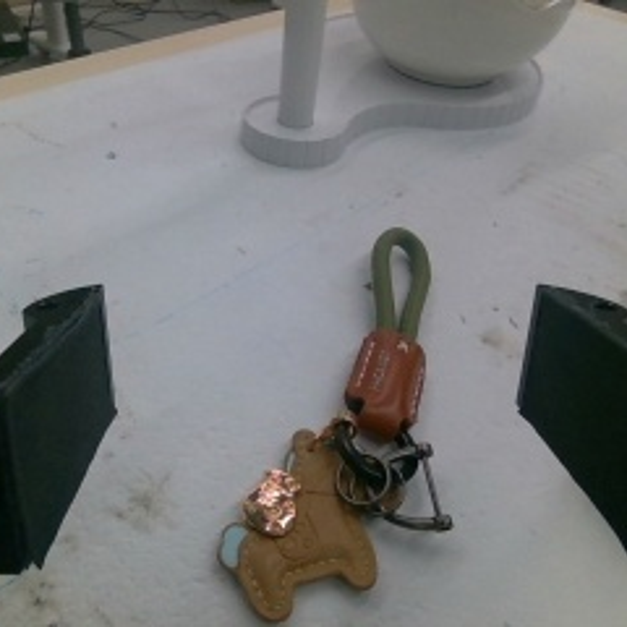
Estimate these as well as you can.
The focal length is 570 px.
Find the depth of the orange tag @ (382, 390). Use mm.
183 mm
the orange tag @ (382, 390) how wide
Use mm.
22 mm
